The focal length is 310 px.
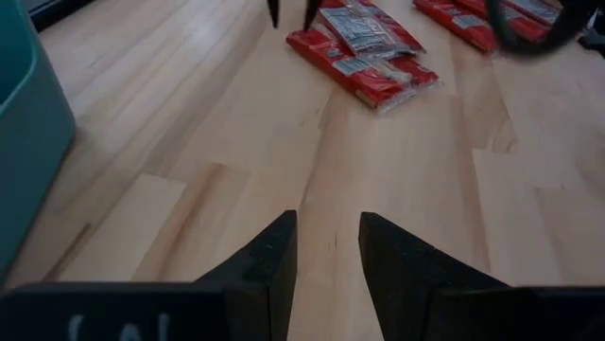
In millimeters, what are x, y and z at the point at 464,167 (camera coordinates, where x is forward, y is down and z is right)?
(260, -5, 137)

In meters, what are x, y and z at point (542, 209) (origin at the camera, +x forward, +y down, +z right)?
(0.235, 0.028, 0.184)

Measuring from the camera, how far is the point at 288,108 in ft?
0.987

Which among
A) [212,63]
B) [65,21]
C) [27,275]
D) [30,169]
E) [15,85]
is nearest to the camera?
[27,275]

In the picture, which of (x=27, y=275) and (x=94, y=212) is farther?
(x=94, y=212)

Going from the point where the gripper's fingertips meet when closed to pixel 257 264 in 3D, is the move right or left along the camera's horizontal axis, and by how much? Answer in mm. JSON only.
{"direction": "left", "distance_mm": 20}

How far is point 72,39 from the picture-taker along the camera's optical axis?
37.1 cm

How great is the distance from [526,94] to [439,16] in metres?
0.174

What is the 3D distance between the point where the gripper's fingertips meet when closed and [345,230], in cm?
11.2

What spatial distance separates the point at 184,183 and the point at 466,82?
314 mm

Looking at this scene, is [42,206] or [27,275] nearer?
[27,275]

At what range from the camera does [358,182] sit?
0.245 metres

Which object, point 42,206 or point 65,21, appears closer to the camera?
point 42,206

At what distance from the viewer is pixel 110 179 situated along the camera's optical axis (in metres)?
0.236

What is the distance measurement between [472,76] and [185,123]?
0.317 meters

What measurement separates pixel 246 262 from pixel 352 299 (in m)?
0.139

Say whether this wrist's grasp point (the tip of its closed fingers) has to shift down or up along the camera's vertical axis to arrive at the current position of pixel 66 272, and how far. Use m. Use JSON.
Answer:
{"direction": "down", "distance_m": 0.042}

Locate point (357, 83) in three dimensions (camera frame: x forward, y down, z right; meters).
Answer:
(0.309, -0.090, 0.054)

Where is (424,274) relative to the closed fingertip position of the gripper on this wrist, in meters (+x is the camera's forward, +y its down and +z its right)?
(-0.047, 0.002, 0.015)

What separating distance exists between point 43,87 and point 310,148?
206 millimetres

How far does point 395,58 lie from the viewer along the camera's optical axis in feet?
1.146

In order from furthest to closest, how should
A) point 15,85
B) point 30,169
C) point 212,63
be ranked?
point 212,63, point 15,85, point 30,169

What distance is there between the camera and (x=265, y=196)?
233mm

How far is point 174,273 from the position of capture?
0.629ft

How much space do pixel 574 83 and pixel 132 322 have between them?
47.3 centimetres

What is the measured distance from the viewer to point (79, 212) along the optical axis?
216mm

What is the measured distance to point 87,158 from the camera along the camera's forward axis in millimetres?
249
